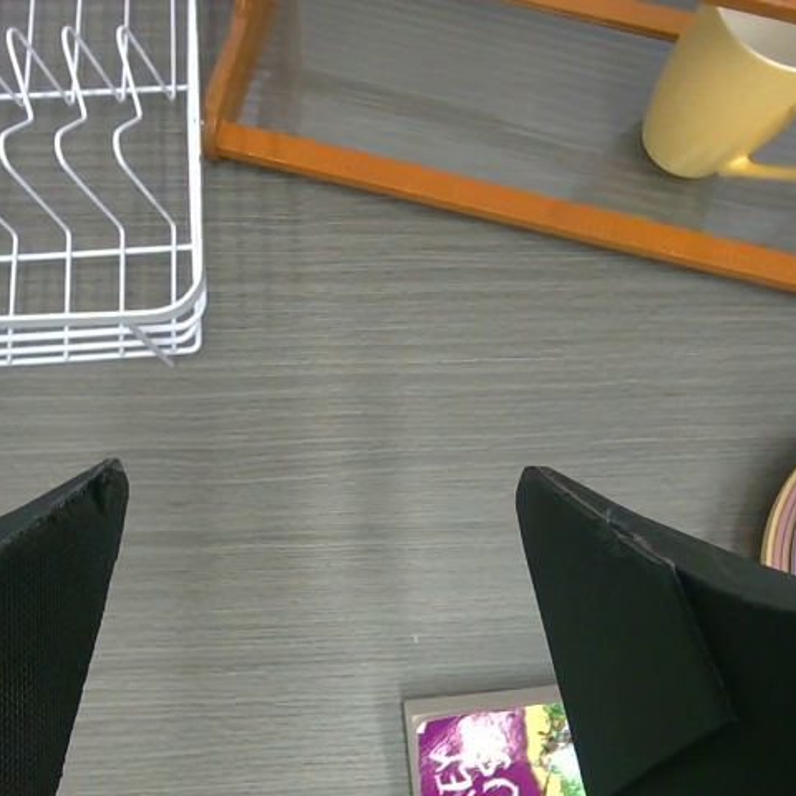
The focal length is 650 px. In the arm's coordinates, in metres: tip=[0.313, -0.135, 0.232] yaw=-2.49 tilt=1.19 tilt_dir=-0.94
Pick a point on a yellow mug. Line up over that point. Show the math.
Yellow mug: at (742, 75)
Going straight down, the gripper lands at: (312, 555)
Offset right in the image ≈ 0.208 m
Offset up in the image ≈ 0.220 m
Image right, in the arm's axes = (cos(yaw), sin(yaw)) = (cos(-2.49), sin(-2.49)) = (-0.795, -0.606)
Image up, in the arm's axes = (-sin(yaw), cos(yaw)) = (0.606, -0.795)
Move = offset right * image right + offset up * image up = 0.208 * (-0.795, -0.606) + 0.220 * (0.606, -0.795) = (-0.032, -0.301) m
Target = tip + move = (0.313, -0.135) + (-0.032, -0.301) = (0.281, -0.436) m
Distance to move = sqrt((-0.032)^2 + (-0.301)^2) = 0.303 m
Lined up to begin with (within 0.02 m)? 0.303 >= 0.02, so no
